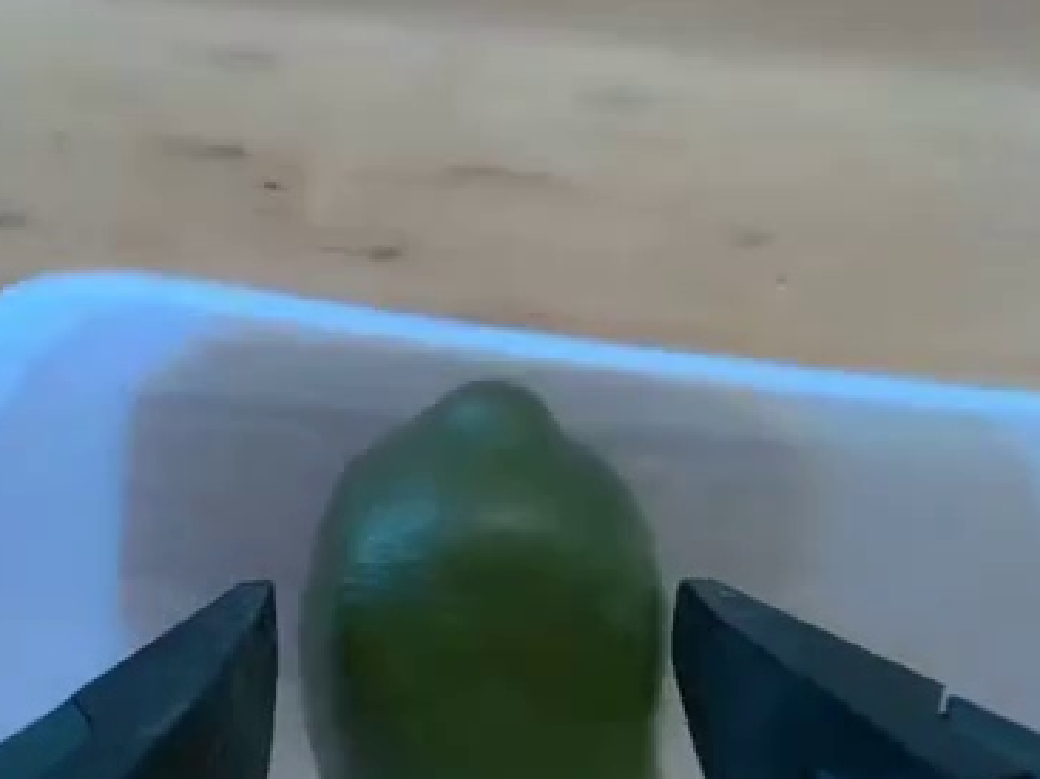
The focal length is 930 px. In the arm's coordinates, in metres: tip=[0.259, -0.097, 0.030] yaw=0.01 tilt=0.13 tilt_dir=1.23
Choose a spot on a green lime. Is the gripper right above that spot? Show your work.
Green lime: at (481, 646)
Going straight down, the gripper lands at: (497, 619)
Gap right in the image ≈ -0.003 m
Gap up in the image ≈ 0.000 m
Image right, in the arm's axes = (cos(yaw), sin(yaw)) = (cos(0.01), sin(0.01)) = (1.000, 0.010)
Image up, in the arm's axes = (-sin(yaw), cos(yaw)) = (-0.010, 1.000)
Move = gap right × image right + gap up × image up = -0.003 × (1.000, 0.010) + 0.000 × (-0.010, 1.000) = (-0.003, 0.000) m
New position = tip + move = (0.259, -0.097) + (-0.003, 0.000) = (0.256, -0.097) m
Distance to move = √((-0.003)² + 0.000²) = 0.003 m
Lined up (within 0.02 m)? 0.003 < 0.02, so yes
